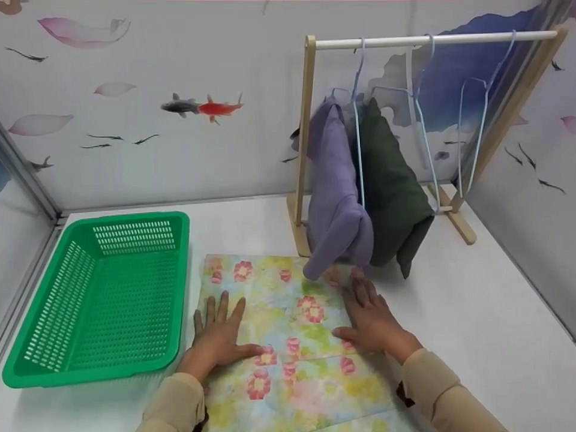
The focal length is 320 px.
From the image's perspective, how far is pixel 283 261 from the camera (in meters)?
0.742

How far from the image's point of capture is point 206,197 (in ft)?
3.078

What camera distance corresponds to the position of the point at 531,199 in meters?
0.783

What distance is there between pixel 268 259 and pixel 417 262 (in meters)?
0.362

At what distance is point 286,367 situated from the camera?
581mm

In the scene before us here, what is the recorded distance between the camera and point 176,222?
710 mm

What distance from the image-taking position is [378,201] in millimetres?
674

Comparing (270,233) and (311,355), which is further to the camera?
(270,233)

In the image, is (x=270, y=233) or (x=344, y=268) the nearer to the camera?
(x=344, y=268)

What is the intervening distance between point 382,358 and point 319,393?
0.441ft

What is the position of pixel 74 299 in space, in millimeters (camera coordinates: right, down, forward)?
(-438, 171, 635)

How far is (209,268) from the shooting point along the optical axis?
0.721 metres

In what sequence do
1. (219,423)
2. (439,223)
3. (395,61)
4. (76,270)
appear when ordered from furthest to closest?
(439,223)
(395,61)
(76,270)
(219,423)

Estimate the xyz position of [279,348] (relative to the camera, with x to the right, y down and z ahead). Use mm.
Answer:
(-16, 254, 610)

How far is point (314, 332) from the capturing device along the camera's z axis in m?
0.632

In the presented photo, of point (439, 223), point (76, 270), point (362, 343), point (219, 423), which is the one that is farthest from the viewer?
point (439, 223)

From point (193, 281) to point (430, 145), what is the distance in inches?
29.22

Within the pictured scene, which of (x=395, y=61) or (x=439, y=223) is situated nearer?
(x=395, y=61)

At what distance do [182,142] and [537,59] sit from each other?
0.757 meters

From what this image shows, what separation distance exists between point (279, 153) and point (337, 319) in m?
0.448

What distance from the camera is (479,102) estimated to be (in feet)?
2.765

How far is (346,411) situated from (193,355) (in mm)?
272

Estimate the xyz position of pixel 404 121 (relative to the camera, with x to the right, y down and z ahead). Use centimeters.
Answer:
(30.8, -25.0, 85.5)
